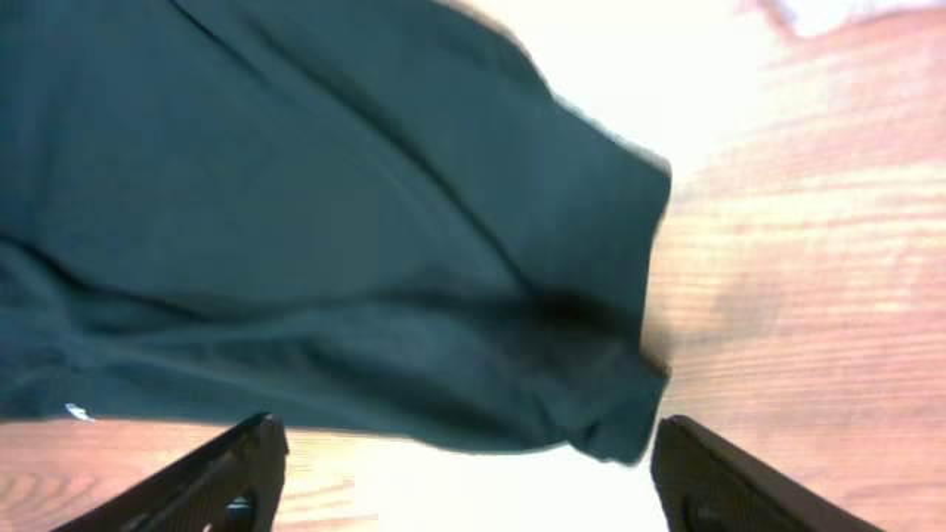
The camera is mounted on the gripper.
Please determine the vector pointing from the gripper's fingertips to the small white logo, with components in centimetres along the camera axes (x right, y down, z forward).
(-31.1, 8.3, 28.3)
